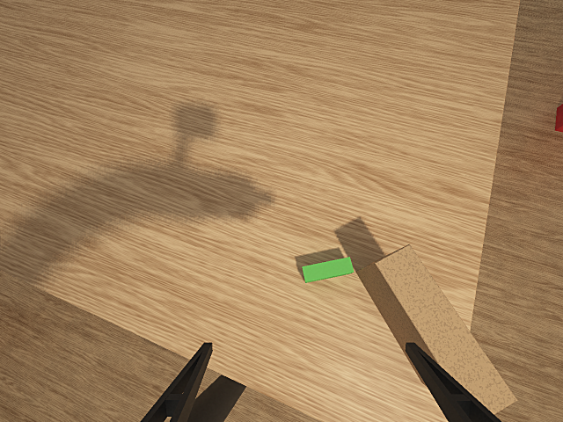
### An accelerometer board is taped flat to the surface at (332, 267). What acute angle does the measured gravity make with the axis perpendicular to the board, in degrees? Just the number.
0

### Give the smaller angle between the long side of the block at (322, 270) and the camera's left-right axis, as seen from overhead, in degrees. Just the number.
11

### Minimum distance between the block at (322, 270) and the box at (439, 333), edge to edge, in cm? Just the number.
1.0

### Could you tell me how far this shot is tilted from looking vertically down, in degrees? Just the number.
19

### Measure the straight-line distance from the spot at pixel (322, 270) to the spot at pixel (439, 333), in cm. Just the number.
15.5

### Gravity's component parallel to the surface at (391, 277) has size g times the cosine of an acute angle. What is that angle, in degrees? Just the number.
89

